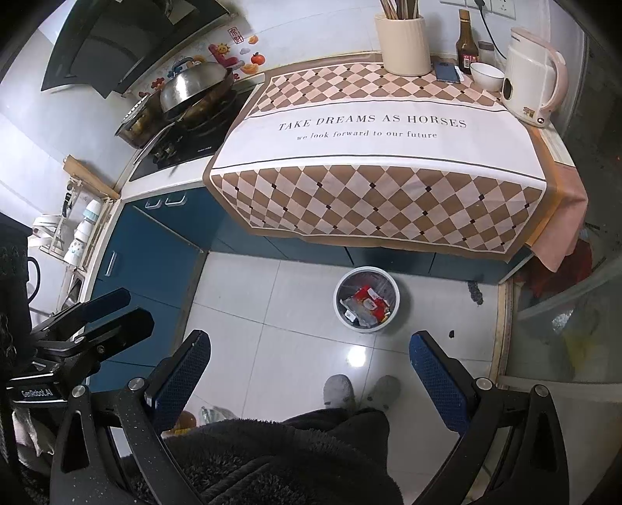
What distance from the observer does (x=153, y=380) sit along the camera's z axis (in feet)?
0.255

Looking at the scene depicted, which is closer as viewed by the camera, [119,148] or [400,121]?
[400,121]

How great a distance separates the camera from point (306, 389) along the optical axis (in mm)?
1034

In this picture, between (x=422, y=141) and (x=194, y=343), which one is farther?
(x=422, y=141)

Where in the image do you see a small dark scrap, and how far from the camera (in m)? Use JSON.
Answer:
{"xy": [452, 334], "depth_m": 0.886}

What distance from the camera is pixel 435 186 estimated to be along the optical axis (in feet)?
1.400

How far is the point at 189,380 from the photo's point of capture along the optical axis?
95 millimetres

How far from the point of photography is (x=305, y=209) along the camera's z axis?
635mm

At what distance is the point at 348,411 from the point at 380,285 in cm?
51.1

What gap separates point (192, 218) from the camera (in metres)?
1.006

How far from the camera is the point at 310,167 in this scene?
1.620 ft

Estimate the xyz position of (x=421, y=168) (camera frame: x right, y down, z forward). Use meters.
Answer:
(0.219, -0.184, 0.400)

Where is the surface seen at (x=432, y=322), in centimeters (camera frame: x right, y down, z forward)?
(54.8, 25.2, 93.6)

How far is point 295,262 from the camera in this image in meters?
1.292

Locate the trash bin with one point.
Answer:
[396, 299]

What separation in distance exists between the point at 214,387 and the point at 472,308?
1403mm

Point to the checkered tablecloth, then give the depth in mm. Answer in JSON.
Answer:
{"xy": [369, 202], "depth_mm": 538}

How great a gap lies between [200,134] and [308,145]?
0.528 m

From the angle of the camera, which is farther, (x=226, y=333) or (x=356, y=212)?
(x=226, y=333)

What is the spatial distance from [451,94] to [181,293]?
1.645 metres
